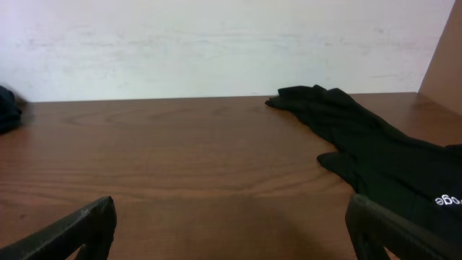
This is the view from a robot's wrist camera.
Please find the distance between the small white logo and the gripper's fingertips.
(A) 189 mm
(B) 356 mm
B
